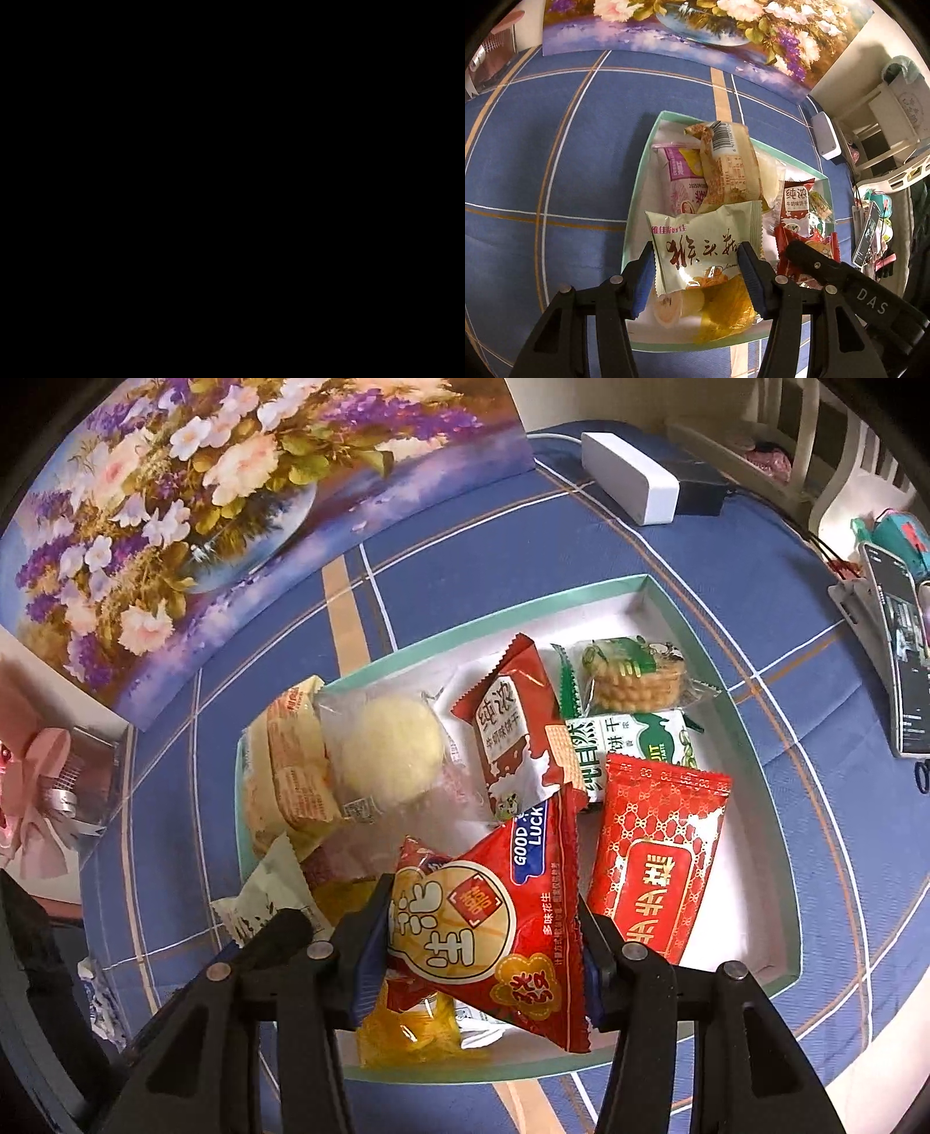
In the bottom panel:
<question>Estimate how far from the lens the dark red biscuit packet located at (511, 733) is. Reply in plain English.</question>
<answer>151 mm.</answer>
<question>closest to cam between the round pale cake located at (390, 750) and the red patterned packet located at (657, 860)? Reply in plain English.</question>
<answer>The red patterned packet sits closer.</answer>
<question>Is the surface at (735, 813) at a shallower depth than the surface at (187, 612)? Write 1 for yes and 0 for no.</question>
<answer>1</answer>
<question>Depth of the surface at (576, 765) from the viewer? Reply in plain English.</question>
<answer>I'd estimate 146 mm.</answer>
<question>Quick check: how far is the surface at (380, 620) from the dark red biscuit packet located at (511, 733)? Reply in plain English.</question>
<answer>Looks like 162 mm.</answer>
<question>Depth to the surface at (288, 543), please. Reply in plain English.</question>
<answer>The depth is 250 mm.</answer>
